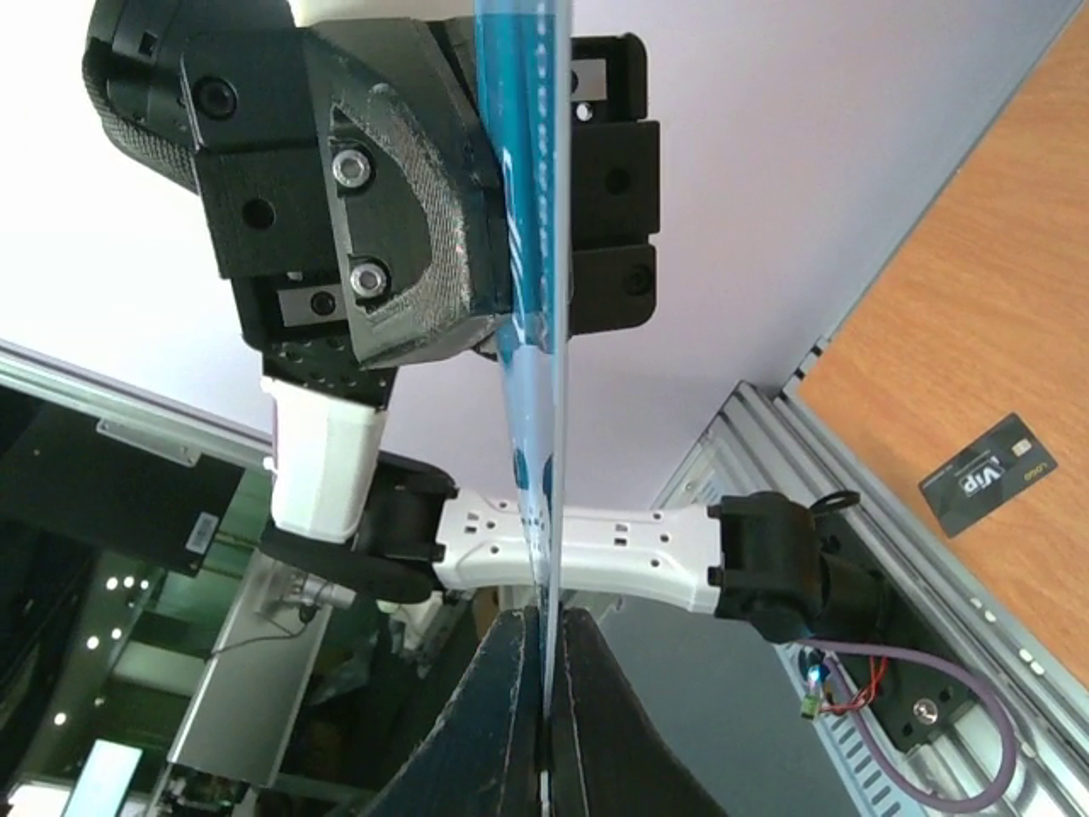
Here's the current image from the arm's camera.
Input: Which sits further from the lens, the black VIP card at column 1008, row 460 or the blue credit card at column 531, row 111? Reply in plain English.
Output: The black VIP card is deeper.
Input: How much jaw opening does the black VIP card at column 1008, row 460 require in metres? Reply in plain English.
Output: My estimate is 0.047 m.
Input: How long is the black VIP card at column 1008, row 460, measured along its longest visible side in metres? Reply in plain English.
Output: 0.084 m end to end.
